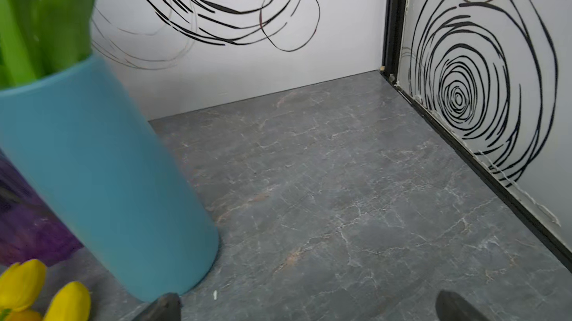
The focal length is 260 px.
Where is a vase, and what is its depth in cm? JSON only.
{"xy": [67, 126], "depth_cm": 15.7}
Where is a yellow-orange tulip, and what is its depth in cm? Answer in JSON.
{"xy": [15, 289], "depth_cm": 25.4}
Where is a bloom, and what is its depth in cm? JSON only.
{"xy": [65, 320], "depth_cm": 24.4}
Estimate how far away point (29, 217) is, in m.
0.283
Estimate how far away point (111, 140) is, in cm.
17.5
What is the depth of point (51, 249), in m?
0.303
